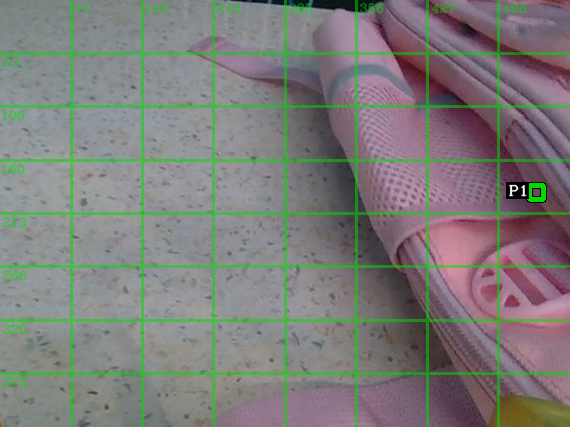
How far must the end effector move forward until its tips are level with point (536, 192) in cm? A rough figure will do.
10cm
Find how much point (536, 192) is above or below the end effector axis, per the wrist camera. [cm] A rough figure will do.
1cm up
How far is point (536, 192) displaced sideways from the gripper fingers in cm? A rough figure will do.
11cm to the right
